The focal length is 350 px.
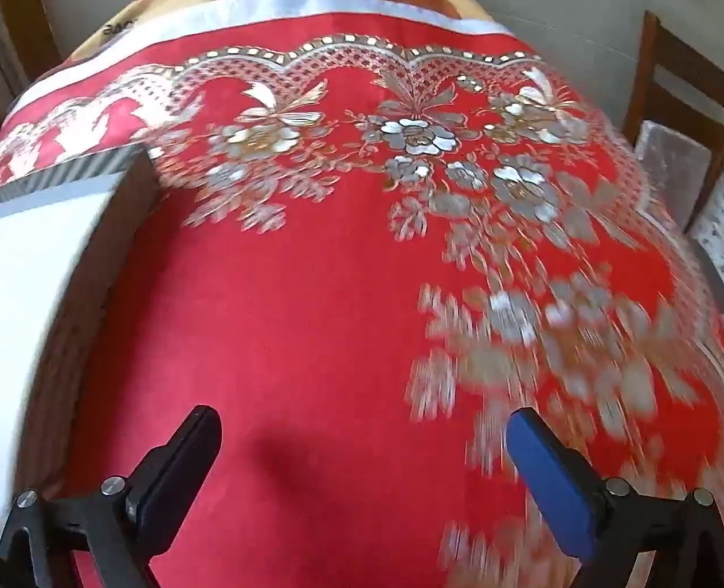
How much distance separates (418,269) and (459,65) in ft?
0.756

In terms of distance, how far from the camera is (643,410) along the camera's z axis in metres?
0.124

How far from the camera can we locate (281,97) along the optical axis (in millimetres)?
251

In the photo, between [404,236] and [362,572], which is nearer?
[362,572]

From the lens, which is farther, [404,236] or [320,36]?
[320,36]

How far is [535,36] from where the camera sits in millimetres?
502

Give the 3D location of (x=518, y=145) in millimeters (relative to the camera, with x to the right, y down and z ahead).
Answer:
(113, -109, 223)

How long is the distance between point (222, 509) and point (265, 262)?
0.371 feet

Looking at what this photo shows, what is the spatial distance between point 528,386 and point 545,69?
0.304m

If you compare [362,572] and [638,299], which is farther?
[638,299]

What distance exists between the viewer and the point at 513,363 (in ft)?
0.458

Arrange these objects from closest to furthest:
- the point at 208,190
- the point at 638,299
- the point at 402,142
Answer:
1. the point at 638,299
2. the point at 208,190
3. the point at 402,142

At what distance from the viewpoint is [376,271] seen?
0.538ft

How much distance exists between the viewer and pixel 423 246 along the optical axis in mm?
172

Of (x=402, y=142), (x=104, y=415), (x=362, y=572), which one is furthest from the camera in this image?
(x=402, y=142)

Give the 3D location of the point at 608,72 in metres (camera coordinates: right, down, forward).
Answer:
(0.550, -0.506, 0.529)

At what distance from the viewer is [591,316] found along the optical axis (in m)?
0.152

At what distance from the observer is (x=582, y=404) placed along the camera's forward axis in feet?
0.421

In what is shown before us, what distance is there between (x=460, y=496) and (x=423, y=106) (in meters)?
0.258

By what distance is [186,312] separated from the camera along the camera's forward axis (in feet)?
0.497

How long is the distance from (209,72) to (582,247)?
0.324m

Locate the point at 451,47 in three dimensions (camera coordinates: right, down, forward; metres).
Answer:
(0.086, -0.237, 0.271)

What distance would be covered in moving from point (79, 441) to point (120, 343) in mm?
54
